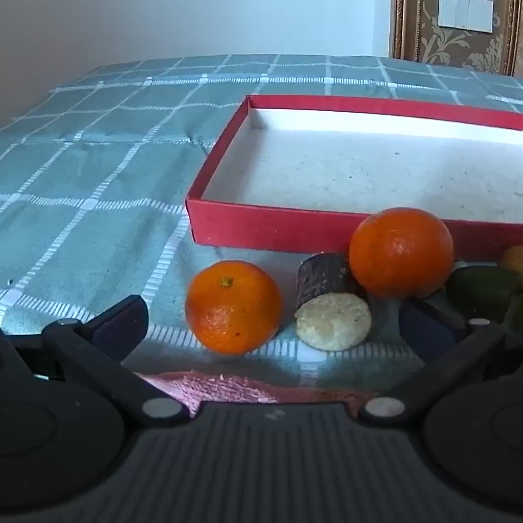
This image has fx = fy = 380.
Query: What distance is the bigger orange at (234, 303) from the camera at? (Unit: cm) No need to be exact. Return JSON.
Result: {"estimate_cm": 15}
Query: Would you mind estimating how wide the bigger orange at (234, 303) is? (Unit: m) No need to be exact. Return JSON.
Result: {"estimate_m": 0.04}
